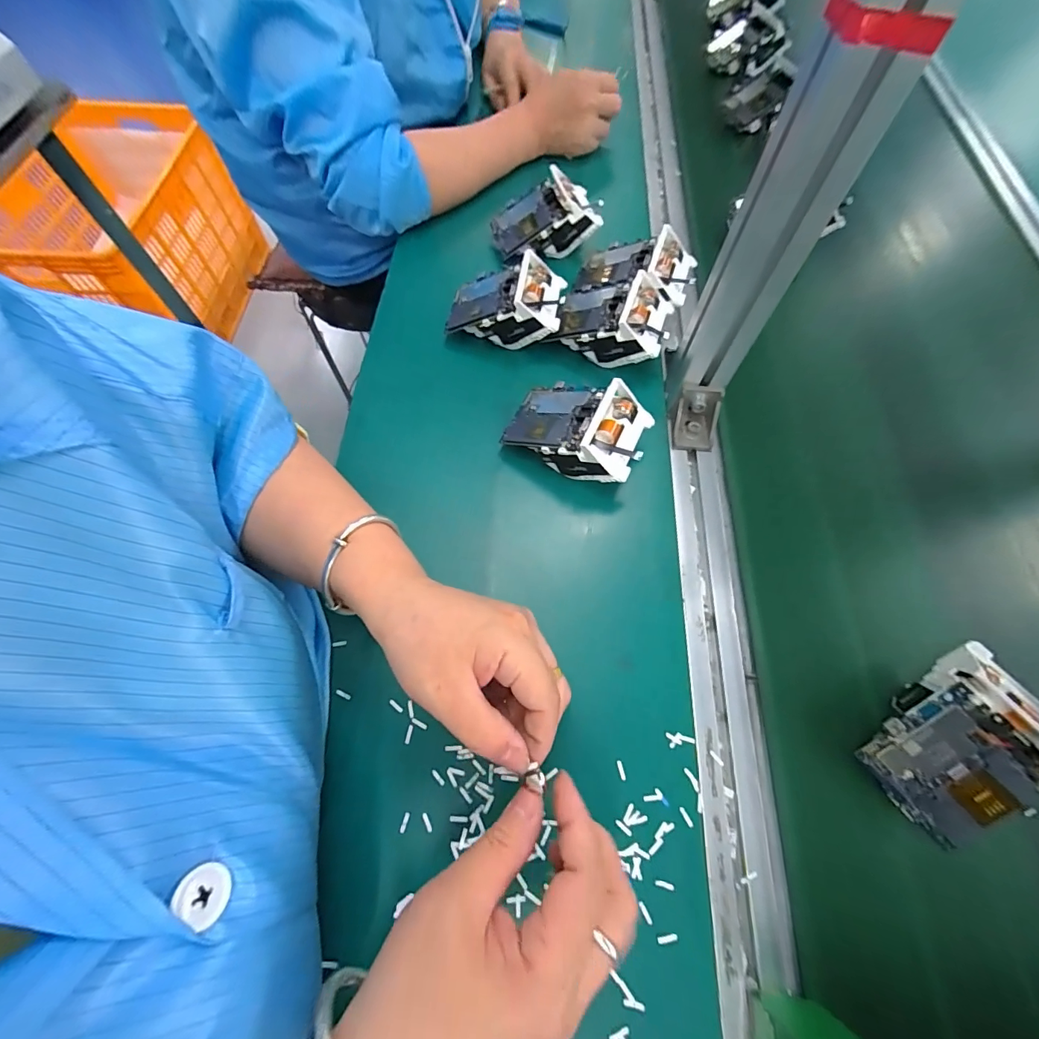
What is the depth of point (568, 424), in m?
0.350
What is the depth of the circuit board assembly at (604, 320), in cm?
42.7
